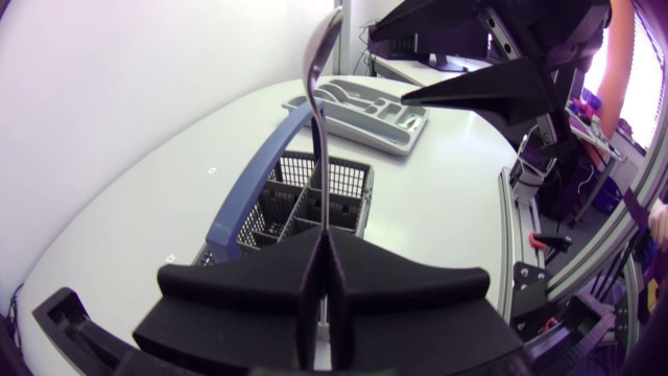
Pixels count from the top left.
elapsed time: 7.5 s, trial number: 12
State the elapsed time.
7.5 s

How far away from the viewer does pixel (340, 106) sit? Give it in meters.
0.622

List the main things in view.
Spoon, gripper, basket, grey tray, white table

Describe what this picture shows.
A dark gripper holds a metal spoon upright over a white table with a blue-handled basket and a grey compartment tray on it.

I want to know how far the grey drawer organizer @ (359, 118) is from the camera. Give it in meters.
0.609

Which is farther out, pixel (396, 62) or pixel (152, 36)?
pixel (396, 62)

